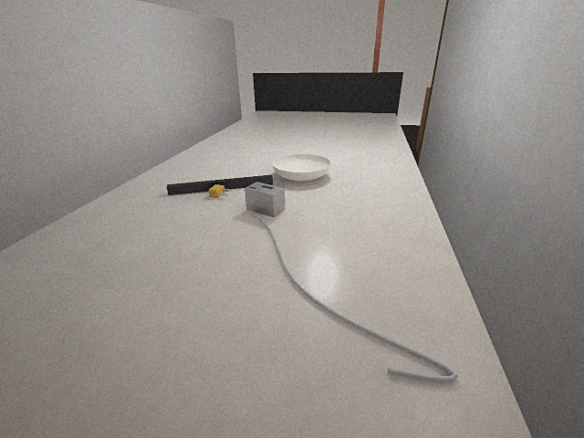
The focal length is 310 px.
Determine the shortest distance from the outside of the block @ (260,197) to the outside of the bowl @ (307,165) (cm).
11.0
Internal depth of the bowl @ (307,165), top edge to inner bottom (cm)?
3.6
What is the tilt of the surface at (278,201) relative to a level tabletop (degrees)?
90
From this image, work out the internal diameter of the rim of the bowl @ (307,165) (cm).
15.0
